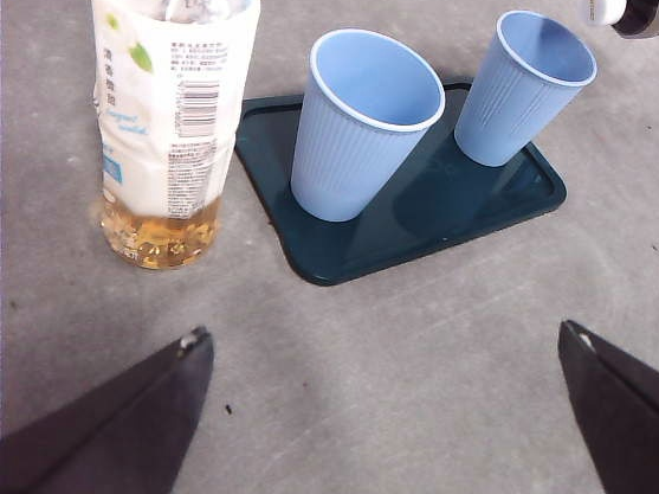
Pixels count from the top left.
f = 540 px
Question: Which ways, and how much each, should the gripper shift so its fingertips land on the label at (169, 88) in m?
Answer: left by 0.086, up by 0.042 and forward by 0.110

Question: Before grasping the tray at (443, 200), should you move the gripper right? (Y/N)
Answer: Y

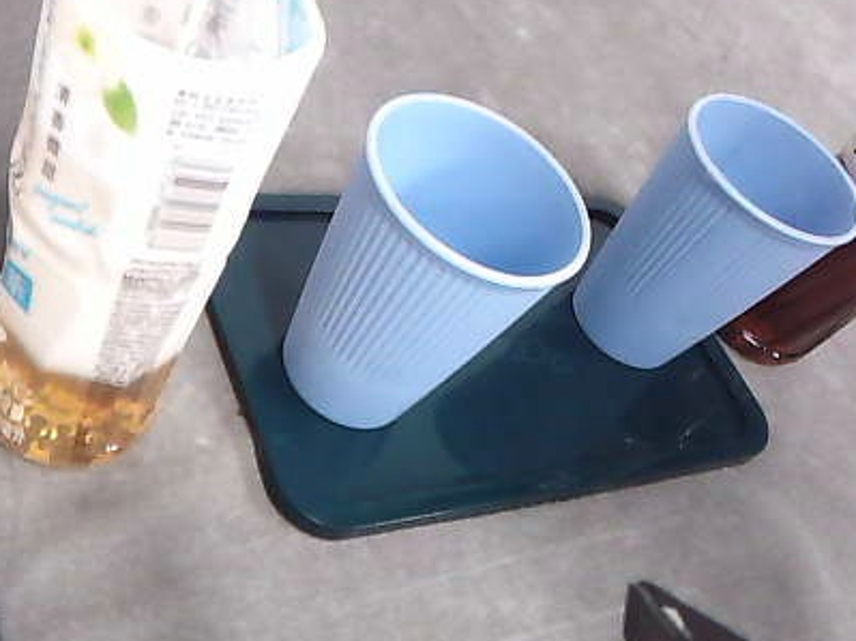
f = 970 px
Question: Which ways, and how much each, should the gripper shift so its fingertips land on the label at (142, 146) in m?
Answer: left by 0.040, up by 0.044 and forward by 0.119

Question: Before grasping the tray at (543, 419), should you move the gripper right? (Y/N)
Answer: Y

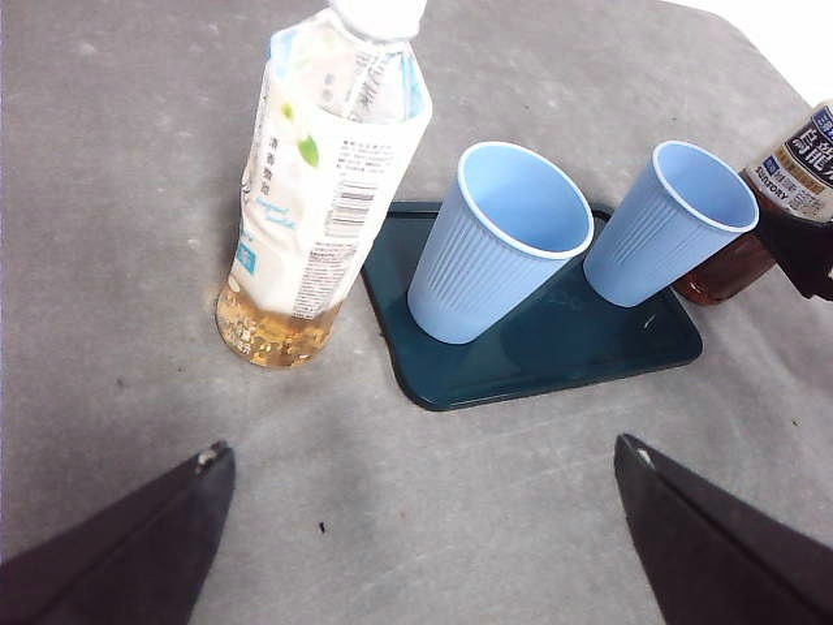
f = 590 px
Question: Which ways, and how much each, should the gripper shift so its fingertips land on the dark tea bottle in m?
Answer: right by 0.250, up by 0.014 and forward by 0.311

Question: Before grasping the label at (322, 175), should you move the gripper right? (Y/N)
Answer: N

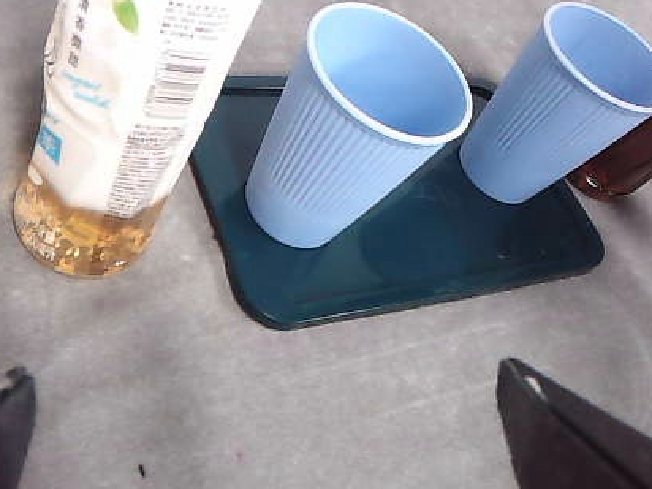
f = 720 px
Question: Which ways, and how much each, should the gripper shift so its fingertips land on the label at (141, 45) in m?
Answer: left by 0.040, up by 0.042 and forward by 0.119

